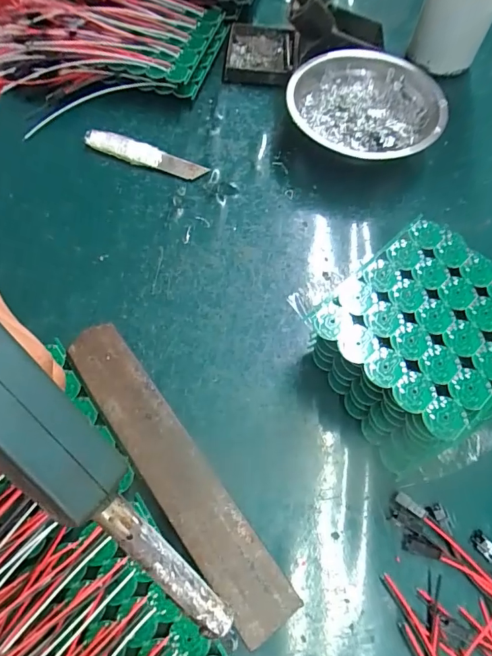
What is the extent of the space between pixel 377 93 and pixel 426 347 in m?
0.274

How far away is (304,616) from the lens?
229 millimetres

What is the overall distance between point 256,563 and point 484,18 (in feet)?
1.551

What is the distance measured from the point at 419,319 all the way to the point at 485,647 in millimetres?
173

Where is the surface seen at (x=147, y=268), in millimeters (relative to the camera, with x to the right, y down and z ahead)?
(-74, -45, 320)

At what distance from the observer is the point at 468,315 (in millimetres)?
235

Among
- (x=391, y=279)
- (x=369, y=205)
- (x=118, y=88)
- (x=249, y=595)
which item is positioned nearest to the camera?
(x=249, y=595)

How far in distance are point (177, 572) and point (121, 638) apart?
81mm

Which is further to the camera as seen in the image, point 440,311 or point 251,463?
point 251,463

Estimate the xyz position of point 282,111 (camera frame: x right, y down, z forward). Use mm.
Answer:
(33, -196, 385)

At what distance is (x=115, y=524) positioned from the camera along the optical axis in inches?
6.20

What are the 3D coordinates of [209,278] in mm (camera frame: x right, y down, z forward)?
(-27, -37, 315)

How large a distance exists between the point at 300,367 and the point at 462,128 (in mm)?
283

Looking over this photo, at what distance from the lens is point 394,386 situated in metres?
0.217

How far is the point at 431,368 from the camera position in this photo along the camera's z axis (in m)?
0.221

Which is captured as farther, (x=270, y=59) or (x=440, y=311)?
(x=270, y=59)

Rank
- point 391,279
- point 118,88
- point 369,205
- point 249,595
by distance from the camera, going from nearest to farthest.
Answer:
point 249,595 < point 391,279 < point 369,205 < point 118,88

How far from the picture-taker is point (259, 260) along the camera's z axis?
32.4 centimetres

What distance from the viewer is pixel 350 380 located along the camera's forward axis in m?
0.261

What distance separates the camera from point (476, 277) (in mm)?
246

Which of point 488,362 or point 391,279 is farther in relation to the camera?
point 391,279

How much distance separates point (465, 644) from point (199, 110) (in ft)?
1.413

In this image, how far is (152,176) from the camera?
0.358 m
